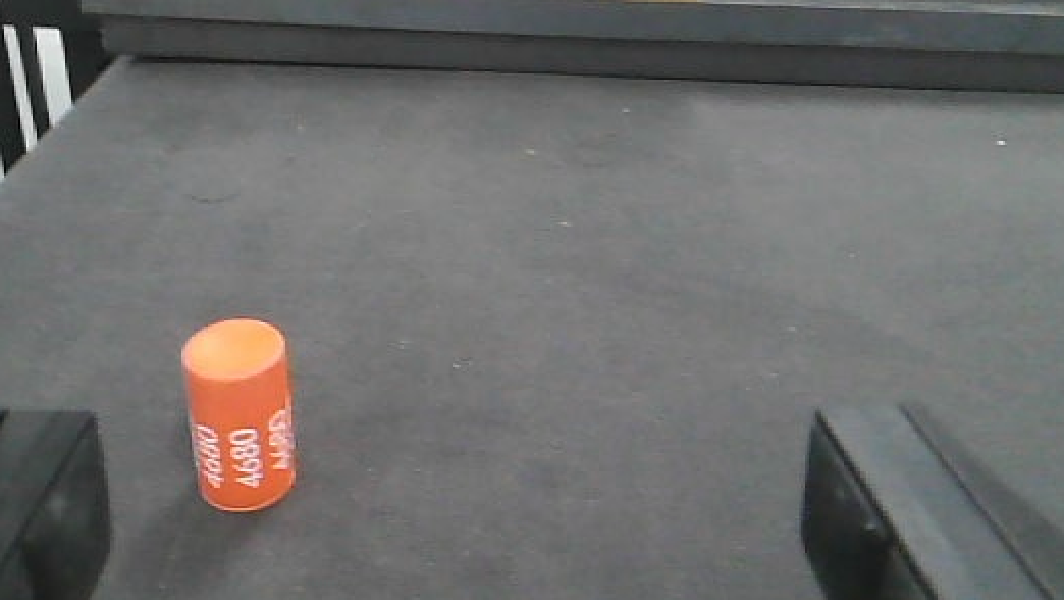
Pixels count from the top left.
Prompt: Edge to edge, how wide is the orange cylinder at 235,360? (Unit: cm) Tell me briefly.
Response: The true width of the orange cylinder at 235,360 is 4.3 centimetres.

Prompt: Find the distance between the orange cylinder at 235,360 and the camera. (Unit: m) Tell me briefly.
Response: The orange cylinder at 235,360 sits 0.440 metres from the camera.

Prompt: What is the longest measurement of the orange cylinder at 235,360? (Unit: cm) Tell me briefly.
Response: The object referred to as the orange cylinder at 235,360 is roughly 8.6 centimetres long.

